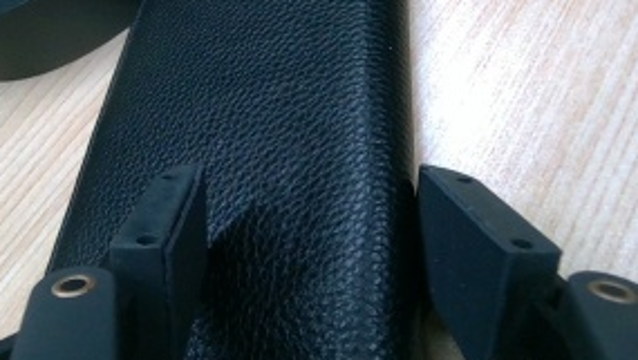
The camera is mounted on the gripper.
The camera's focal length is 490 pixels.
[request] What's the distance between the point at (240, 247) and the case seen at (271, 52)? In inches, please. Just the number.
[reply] 2
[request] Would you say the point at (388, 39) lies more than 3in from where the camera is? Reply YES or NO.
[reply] YES
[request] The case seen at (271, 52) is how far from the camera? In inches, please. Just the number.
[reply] 5
